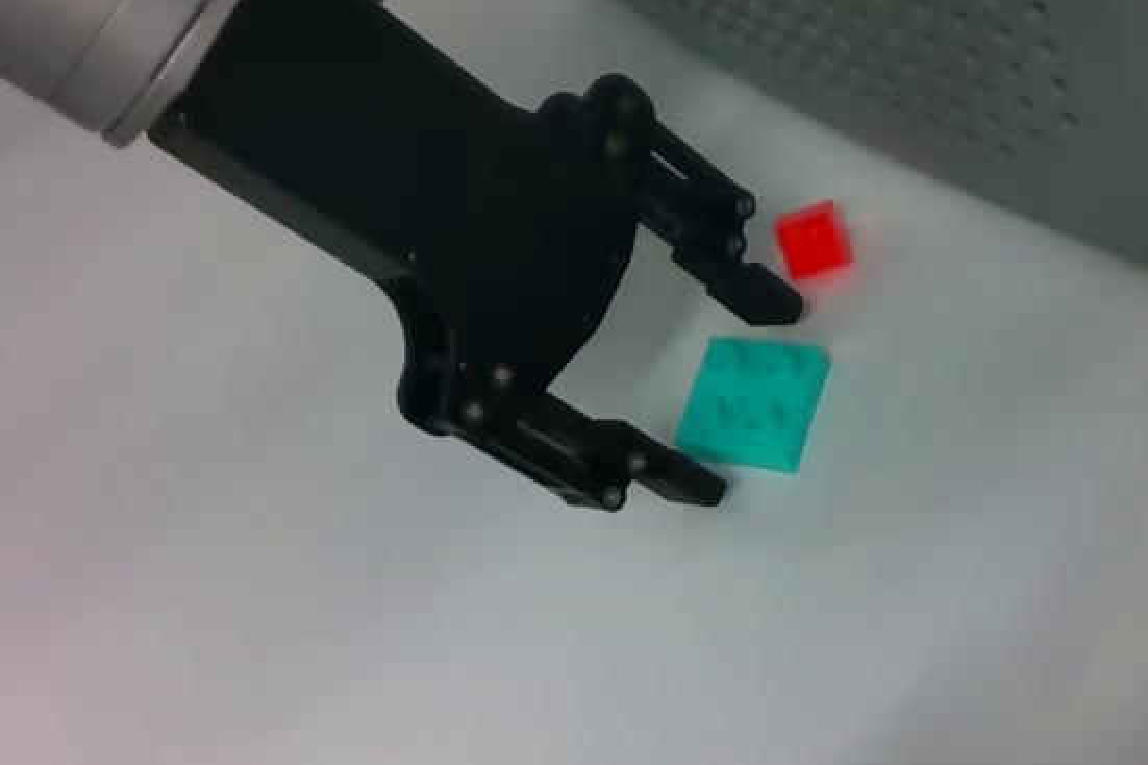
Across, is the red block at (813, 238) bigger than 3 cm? No
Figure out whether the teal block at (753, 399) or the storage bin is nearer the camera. storage bin
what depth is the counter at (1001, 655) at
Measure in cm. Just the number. 26
